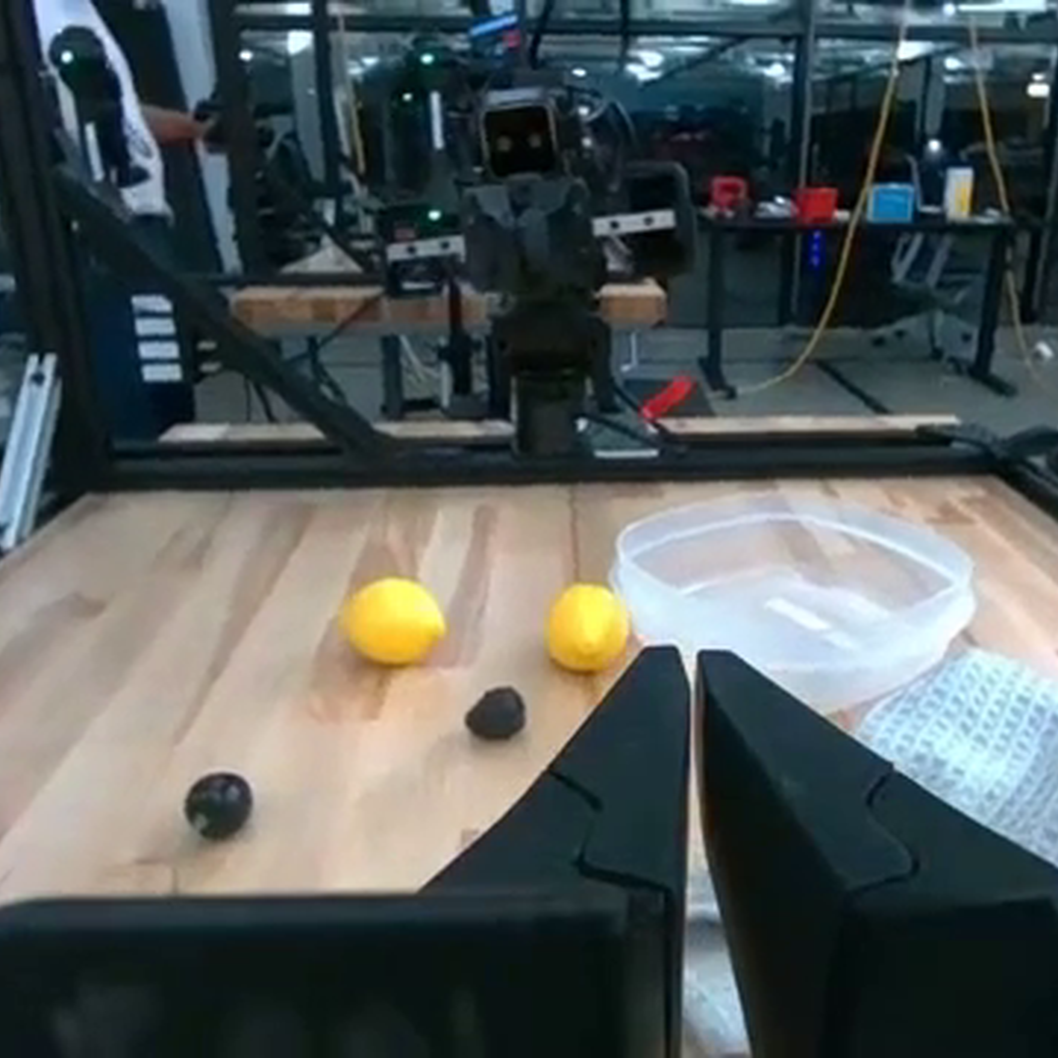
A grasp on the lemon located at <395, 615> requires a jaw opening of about 5.2 centimeters.
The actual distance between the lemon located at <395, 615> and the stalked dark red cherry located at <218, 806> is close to 13.7 centimeters.
